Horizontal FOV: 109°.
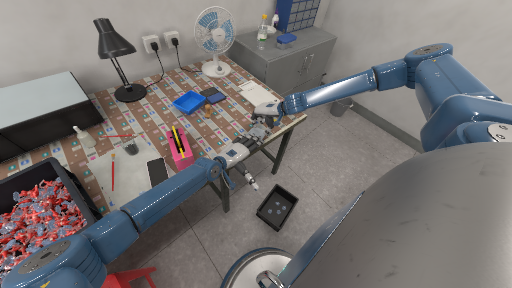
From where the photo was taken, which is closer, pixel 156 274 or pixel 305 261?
pixel 305 261

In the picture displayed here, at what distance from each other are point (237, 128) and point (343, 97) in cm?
54.6

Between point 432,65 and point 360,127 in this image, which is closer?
point 432,65

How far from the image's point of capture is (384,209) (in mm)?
155

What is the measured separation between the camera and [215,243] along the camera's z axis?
1.316 metres

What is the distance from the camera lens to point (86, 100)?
82.5cm

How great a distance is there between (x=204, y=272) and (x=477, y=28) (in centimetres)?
263.9

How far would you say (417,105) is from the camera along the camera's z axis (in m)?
1.900

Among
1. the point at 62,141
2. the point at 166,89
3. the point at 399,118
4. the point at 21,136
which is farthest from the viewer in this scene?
the point at 399,118

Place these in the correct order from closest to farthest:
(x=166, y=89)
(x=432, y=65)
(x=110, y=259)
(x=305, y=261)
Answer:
(x=305, y=261) < (x=110, y=259) < (x=432, y=65) < (x=166, y=89)

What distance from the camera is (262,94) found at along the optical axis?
3.947 ft

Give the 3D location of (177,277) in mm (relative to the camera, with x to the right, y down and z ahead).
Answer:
(-497, 846, 1176)

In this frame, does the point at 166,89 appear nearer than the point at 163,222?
Yes

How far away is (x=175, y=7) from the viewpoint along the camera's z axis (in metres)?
1.112

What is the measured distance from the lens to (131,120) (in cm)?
97.6

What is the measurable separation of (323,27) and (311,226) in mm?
2215

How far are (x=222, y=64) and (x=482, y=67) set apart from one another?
2.041m

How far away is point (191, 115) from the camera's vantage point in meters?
1.044

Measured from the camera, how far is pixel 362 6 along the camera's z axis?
6.076 feet

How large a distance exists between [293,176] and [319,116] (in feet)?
3.155

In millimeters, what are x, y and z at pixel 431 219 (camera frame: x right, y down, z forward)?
(112, 48, 118)

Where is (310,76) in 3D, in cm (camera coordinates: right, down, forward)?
(54.4, -67.4, 185.4)

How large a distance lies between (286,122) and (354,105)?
1.728m
